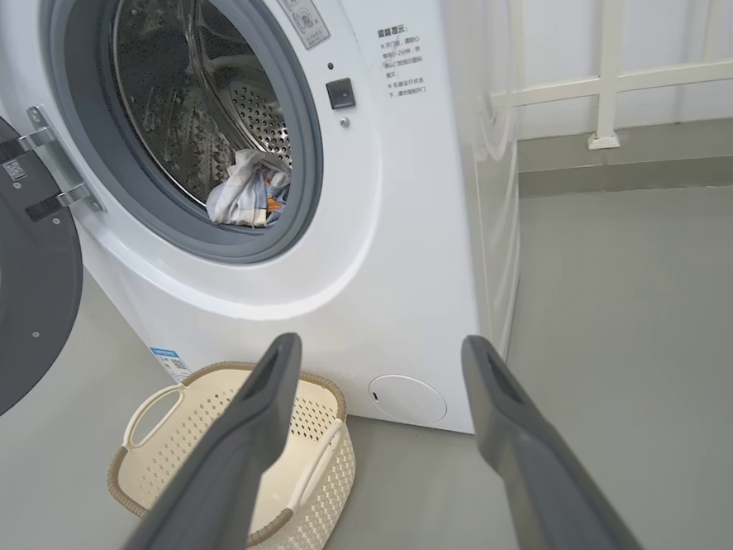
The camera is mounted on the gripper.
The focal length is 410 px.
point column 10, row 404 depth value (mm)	486
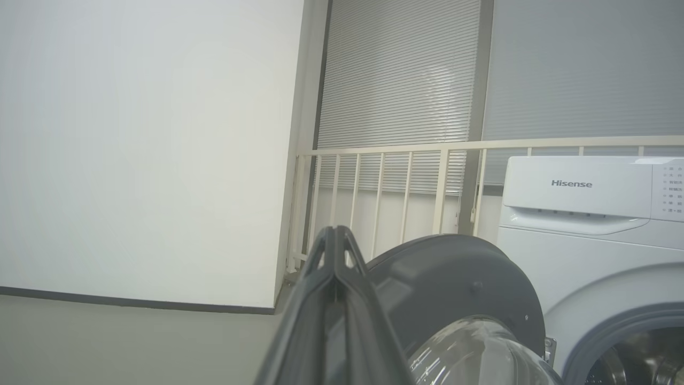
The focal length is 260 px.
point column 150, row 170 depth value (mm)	1179
